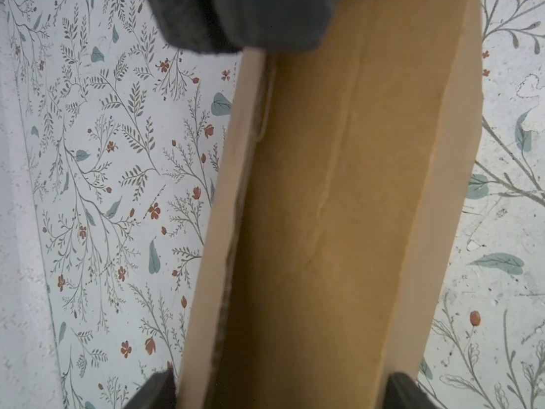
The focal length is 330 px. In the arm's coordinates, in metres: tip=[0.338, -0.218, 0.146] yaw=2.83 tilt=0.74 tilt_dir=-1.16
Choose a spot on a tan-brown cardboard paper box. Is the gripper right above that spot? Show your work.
Tan-brown cardboard paper box: at (352, 143)
Spot straight below the gripper: (398, 293)
Gap right in the picture ≈ 0.025 m (as if seen from straight overhead; perspective puts the point's pixel left of the landing spot)
Gap up in the picture ≈ 0.062 m
Picture right, in the arm's axes = (cos(yaw), sin(yaw)) = (cos(2.83), sin(2.83)) = (-0.952, 0.307)
Picture up, in the arm's axes = (-sin(yaw), cos(yaw)) = (-0.307, -0.952)
Move = gap right × picture right + gap up × picture up = 0.025 × (-0.952, 0.307) + 0.062 × (-0.307, -0.952) = (-0.043, -0.051) m
Target = tip + move = (0.338, -0.218) + (-0.043, -0.051) = (0.295, -0.269) m
Length of the move = √((-0.043)² + (-0.051)²) = 0.067 m
Lined up (within 0.02 m)? 0.067 ≥ 0.02, so no
